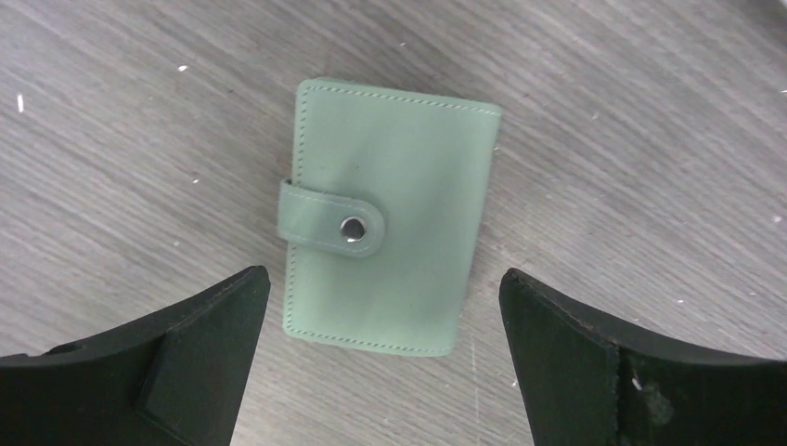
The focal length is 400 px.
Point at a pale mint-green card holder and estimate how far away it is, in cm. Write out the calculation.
Position in the image: (390, 218)
Opposite edges: (356, 349), (400, 91)
Span in pixels = √((400 − 356)² + (349 − 91)²) = 262 px
True span ≈ 10.6 cm
Depth = focal length × true span ÷ span in pixels = 400 × 10.6 ÷ 262 = 16.2 cm
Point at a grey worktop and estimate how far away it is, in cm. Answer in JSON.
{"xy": [604, 111], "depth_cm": 16.4}
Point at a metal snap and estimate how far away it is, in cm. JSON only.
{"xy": [353, 226], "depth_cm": 15.7}
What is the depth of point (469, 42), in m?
0.157
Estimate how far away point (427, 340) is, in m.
0.173
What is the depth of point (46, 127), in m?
0.165
